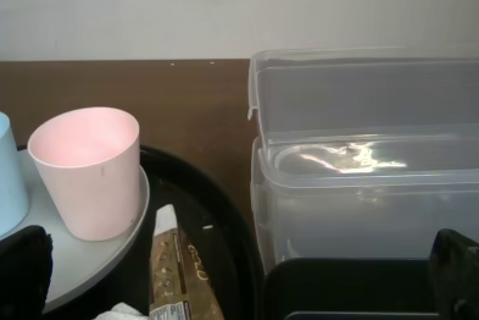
Q: Camera stays still; the pink cup moves. Right or left to be horizontally centred?
A: right
Q: Considering the location of the pink cup @ column 83, row 144, what displacement along the camera's left/right, up/down and forward/back would the round black tray @ column 212, row 224 need to reach it?
A: left by 103 mm; up by 65 mm; back by 5 mm
